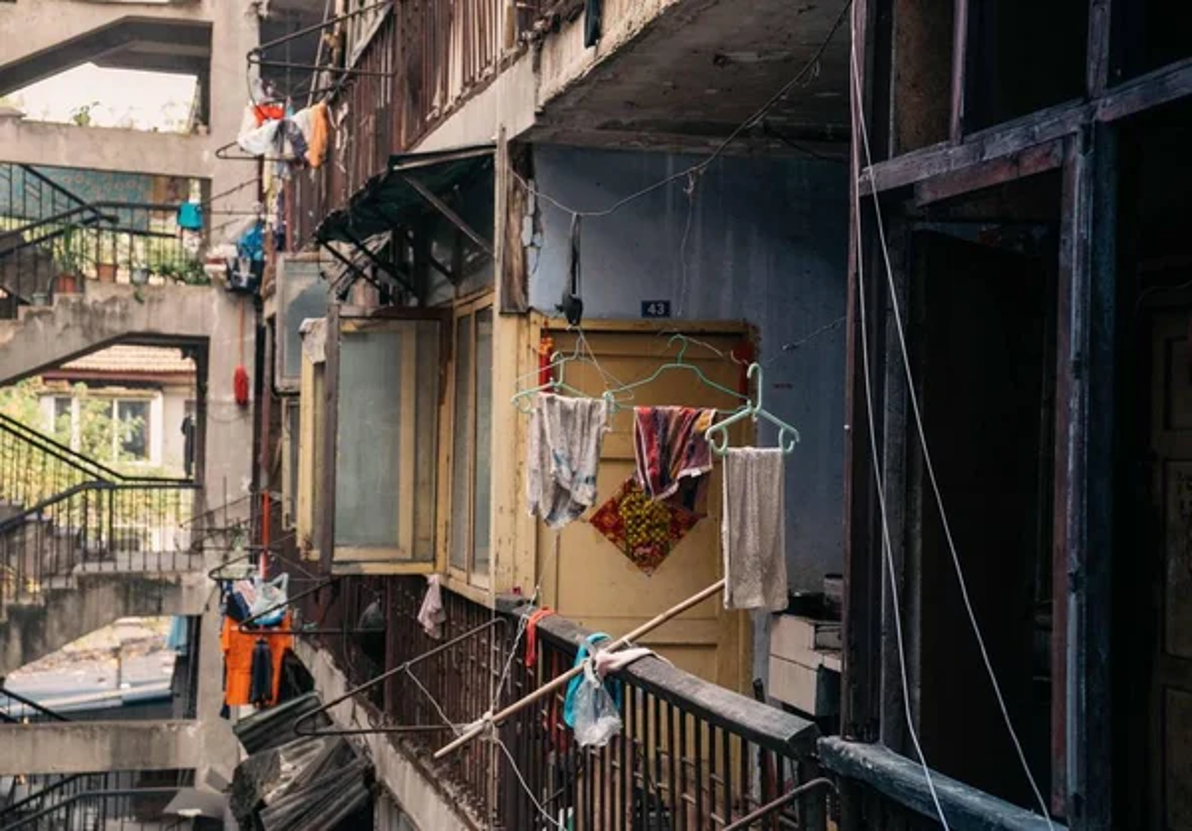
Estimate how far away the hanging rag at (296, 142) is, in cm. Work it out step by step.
Edge pixels: (286, 118), (304, 160)
Physical size ≈ 40.1 cm
Size in the image = sqrt((304 - 286)^2 + (160 - 118)^2) = 46 px
Focal length ≈ 1590 px
Distance from the camera = focal length * physical size / size in the image = 1590 * 40.1 / 46 = 1386.1 cm
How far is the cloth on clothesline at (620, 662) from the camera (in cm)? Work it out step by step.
Edge pixels: (595, 669), (651, 649)
Physical size ≈ 26.0 cm
Size in the image = sqrt((651 - 595)^2 + (669 - 649)^2) = 59 px
Distance from the camera = focal length * physical size / size in the image = 1590 * 26.0 / 59 = 700.7 cm
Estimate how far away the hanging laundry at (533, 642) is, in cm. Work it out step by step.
Edge pixels: (547, 607), (527, 669)
Physical size ≈ 34.7 cm
Size in the image = sqrt((547 - 527)^2 + (669 - 607)^2) = 65 px
Distance from the camera = focal length * physical size / size in the image = 1590 * 34.7 / 65 = 848.8 cm
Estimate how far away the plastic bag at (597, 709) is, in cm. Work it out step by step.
Edge pixels: (590, 659), (584, 747)
Physical size ≈ 38.4 cm
Size in the image = sqrt((590 - 584)^2 + (747 - 659)^2) = 88 px
Distance from the camera = focal length * physical size / size in the image = 1590 * 38.4 / 88 = 693.8 cm
